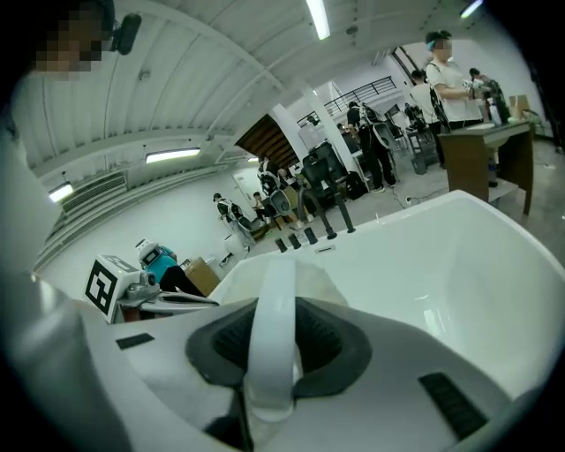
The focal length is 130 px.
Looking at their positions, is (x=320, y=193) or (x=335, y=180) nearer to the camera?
(x=320, y=193)

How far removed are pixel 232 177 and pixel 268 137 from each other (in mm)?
2032

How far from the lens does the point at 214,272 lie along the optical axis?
2594 millimetres

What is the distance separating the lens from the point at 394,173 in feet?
6.202

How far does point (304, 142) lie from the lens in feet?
12.218

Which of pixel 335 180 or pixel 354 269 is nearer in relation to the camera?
pixel 354 269

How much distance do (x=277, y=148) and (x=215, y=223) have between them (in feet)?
9.695

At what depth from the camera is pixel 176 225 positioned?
2671 millimetres

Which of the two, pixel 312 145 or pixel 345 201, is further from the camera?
pixel 312 145

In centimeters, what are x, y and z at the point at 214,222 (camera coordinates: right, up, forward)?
(-193.7, 29.4, 353.8)

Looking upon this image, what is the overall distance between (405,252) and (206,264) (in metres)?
2.806

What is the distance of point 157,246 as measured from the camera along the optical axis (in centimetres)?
144.1

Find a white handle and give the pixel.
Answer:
[272, 309]

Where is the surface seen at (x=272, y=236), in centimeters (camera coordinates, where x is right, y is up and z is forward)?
(-24.9, -9.1, 319.7)

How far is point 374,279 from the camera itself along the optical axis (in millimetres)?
578

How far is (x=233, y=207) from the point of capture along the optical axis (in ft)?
10.625

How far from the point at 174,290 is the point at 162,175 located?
2.773 metres

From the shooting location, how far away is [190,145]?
2291 millimetres
